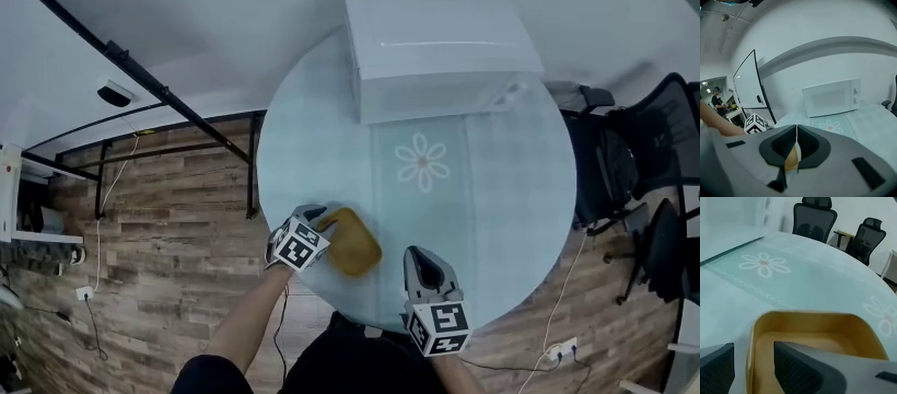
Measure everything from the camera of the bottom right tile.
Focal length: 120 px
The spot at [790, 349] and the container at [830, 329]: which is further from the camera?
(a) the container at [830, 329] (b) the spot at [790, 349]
a
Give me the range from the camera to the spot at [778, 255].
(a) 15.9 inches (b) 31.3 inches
a
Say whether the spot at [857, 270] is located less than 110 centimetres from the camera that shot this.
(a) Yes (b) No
a
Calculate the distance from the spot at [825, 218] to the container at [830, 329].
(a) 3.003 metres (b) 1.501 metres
b
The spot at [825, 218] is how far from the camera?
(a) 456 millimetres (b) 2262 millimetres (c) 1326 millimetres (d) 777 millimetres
c
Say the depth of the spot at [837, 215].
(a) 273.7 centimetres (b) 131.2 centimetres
b
